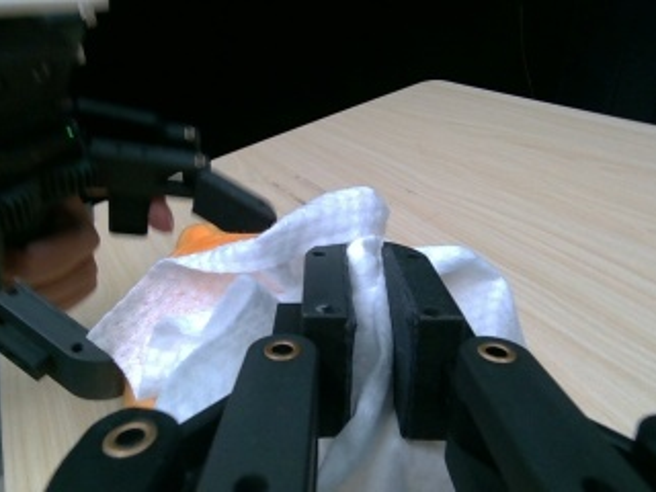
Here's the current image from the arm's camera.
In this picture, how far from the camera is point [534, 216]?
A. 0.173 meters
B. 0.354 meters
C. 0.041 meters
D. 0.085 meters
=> B.
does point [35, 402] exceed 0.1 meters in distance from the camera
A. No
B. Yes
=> B.
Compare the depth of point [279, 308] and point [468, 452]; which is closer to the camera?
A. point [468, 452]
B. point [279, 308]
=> A.
